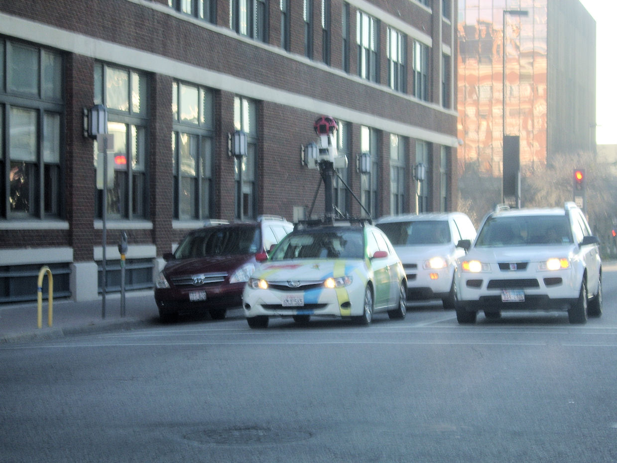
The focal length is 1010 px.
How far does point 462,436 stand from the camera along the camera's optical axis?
6.90 m

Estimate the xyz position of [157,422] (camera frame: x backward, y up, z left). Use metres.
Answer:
(-7.46, -1.41, 1.11)

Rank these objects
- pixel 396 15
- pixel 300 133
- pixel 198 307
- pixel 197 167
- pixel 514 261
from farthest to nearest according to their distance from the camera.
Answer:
pixel 396 15
pixel 300 133
pixel 197 167
pixel 198 307
pixel 514 261

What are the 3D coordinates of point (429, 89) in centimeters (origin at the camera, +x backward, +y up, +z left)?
(-4341, 609, -517)

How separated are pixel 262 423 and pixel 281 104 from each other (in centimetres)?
2334

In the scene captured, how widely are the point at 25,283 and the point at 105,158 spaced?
174 inches

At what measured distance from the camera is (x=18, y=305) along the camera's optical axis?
1959 cm

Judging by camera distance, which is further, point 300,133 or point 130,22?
point 300,133

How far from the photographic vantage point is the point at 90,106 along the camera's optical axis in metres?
21.6

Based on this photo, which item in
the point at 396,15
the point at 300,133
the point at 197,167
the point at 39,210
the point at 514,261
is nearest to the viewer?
the point at 514,261

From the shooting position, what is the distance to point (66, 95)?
21172 mm

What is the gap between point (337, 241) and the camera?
626 inches

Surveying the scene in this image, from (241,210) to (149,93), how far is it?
5.45 meters

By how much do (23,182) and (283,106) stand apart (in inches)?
452

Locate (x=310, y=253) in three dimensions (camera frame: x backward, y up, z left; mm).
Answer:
(-15633, -347, -31)

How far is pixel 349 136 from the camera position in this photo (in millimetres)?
35125

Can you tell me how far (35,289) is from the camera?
66.2ft

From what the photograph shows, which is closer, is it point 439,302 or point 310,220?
point 310,220

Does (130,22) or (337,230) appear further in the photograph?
(130,22)

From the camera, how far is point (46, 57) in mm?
20766

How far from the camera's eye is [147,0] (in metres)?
23.8

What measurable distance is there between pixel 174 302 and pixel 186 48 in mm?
10122

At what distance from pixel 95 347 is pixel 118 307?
6.81m
